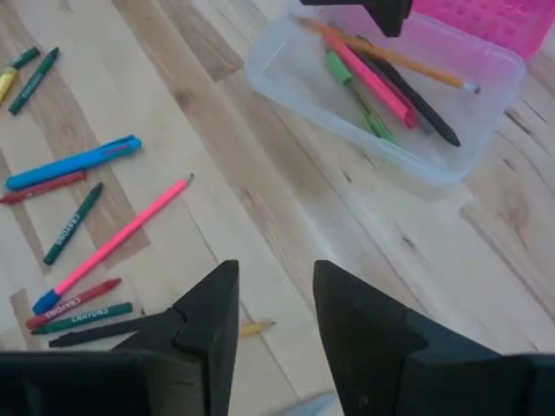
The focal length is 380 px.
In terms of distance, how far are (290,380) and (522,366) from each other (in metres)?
0.28

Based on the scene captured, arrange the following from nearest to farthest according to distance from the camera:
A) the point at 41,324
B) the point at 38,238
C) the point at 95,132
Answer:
the point at 41,324
the point at 38,238
the point at 95,132

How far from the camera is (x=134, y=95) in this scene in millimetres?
374

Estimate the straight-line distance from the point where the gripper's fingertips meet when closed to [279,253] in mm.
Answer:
218

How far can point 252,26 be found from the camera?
1.316 feet

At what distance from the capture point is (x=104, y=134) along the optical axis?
36.0 cm

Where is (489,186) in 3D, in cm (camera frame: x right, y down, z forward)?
(18.4, -1.9, 34.7)

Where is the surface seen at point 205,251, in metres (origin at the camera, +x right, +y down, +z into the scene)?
(-0.064, 0.038, 0.326)

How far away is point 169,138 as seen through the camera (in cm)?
36.0

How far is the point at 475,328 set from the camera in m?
0.31

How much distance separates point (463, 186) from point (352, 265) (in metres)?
0.12

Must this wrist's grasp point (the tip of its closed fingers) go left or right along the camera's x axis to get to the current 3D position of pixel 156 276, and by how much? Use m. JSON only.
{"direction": "left", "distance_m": 0.105}

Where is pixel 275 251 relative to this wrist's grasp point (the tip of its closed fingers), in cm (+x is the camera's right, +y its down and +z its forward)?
(-0.2, 1.8, 21.8)

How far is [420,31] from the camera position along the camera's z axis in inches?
14.28

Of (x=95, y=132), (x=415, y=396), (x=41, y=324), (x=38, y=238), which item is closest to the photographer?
(x=415, y=396)

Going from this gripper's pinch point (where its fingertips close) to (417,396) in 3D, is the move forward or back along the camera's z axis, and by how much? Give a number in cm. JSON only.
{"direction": "back", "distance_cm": 5.2}

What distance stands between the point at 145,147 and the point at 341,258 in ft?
0.69

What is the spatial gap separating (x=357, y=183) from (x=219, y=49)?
0.663 ft

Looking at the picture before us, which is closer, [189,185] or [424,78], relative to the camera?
[189,185]

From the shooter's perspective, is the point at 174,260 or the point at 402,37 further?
the point at 402,37

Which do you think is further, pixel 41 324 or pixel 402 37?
pixel 402 37

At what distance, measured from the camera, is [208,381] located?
0.200ft

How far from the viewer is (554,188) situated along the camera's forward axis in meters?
0.35

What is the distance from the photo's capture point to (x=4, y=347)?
298 mm

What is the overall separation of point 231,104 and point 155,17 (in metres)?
0.14

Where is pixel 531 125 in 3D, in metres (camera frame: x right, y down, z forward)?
(0.231, -0.076, 0.366)

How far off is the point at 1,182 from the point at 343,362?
0.39m
